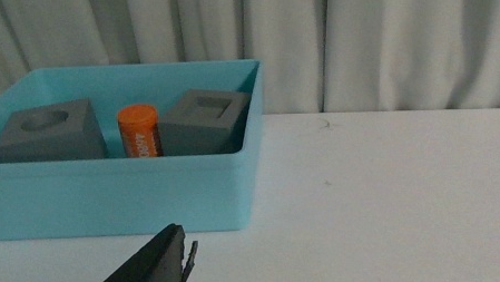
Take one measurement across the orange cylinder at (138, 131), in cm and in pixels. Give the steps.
Actual span ≈ 4.2 cm
Edge pixels: (121, 133), (157, 129)
Span in the image = √((157 - 121)² + (133 - 129)²) = 36 px
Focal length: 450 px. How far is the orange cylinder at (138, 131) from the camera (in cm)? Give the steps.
Depth = focal length × actual span / span in the image = 450 × 4.2 / 36 = 52.5 cm
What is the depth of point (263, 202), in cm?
51.9
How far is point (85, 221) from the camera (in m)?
0.455
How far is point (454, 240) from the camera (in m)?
0.461
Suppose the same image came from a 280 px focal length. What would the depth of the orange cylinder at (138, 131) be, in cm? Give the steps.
Depth = focal length × actual span / span in the image = 280 × 4.2 / 36 = 32.7 cm
